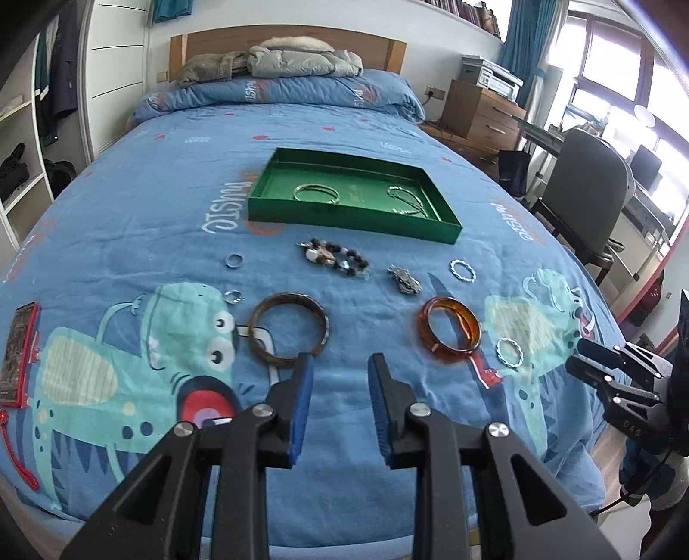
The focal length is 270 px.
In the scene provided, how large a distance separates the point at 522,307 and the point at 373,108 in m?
1.305

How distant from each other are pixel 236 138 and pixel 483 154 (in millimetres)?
1752

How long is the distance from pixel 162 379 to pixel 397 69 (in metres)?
2.021

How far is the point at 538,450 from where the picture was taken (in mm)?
186

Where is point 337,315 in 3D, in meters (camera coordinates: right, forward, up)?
(-0.004, 0.257, -0.025)

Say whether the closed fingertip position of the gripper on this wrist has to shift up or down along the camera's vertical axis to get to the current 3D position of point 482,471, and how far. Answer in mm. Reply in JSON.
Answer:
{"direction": "down", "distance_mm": 19}

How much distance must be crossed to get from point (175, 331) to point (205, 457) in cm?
19.2

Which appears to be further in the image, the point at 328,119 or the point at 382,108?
the point at 382,108

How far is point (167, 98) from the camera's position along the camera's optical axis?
820mm

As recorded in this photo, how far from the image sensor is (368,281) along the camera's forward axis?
291 mm

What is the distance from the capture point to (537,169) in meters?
1.476

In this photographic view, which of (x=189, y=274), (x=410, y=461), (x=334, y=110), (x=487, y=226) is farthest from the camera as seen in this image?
(x=334, y=110)

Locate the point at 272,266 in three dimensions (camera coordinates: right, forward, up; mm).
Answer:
(-75, 285, 26)

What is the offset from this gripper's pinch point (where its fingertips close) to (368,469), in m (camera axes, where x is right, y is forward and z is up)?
(0.021, 0.040, -0.104)

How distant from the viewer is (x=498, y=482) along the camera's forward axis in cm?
4.5

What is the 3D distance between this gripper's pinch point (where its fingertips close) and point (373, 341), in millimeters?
119

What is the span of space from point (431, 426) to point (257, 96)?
1386 millimetres

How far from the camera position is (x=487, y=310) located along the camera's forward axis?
0.293m

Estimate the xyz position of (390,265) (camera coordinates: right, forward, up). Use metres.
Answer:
(0.059, 0.312, 0.030)

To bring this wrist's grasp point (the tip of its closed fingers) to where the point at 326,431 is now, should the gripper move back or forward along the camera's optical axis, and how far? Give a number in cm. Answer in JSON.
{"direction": "forward", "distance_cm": 5.7}

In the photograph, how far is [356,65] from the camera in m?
1.036

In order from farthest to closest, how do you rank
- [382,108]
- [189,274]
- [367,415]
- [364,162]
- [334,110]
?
[382,108], [334,110], [364,162], [189,274], [367,415]

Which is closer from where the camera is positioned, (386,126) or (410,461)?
(410,461)

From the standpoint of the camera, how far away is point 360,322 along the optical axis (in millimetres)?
256

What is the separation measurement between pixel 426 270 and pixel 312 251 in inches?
5.55

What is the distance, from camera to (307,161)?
47.5cm

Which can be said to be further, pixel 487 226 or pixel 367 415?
pixel 487 226
